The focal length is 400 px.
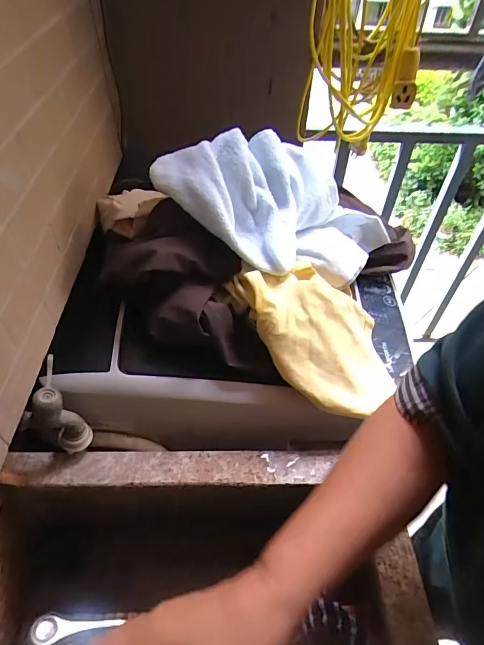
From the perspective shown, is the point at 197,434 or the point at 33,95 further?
the point at 197,434

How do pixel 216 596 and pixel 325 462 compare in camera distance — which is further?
pixel 325 462

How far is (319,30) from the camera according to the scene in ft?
2.417

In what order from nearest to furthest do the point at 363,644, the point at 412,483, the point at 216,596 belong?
the point at 216,596
the point at 412,483
the point at 363,644

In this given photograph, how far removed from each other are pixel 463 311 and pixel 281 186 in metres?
1.041

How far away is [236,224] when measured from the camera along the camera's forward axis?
0.503m

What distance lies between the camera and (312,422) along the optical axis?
52.0 cm

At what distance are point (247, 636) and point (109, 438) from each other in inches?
13.08

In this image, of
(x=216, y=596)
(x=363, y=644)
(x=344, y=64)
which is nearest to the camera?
(x=216, y=596)

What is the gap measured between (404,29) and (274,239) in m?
0.549

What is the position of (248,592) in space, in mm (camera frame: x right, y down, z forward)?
(5, 178, 266)

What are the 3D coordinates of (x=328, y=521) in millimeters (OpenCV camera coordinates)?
(65, 150, 303)

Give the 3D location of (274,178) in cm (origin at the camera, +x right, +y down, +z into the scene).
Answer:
(4.3, -18.6, 51.9)

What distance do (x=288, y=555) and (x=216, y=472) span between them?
0.210 m

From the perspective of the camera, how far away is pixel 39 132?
0.458 meters

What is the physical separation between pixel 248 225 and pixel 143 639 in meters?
0.416

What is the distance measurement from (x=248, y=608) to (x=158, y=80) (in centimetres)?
68.8

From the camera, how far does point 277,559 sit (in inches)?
11.17

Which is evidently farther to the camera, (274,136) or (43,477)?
(274,136)

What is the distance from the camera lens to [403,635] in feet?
1.250

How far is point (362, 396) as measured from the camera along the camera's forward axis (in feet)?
1.630

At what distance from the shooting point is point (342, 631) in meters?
0.397

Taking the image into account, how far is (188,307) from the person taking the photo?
1.527 feet
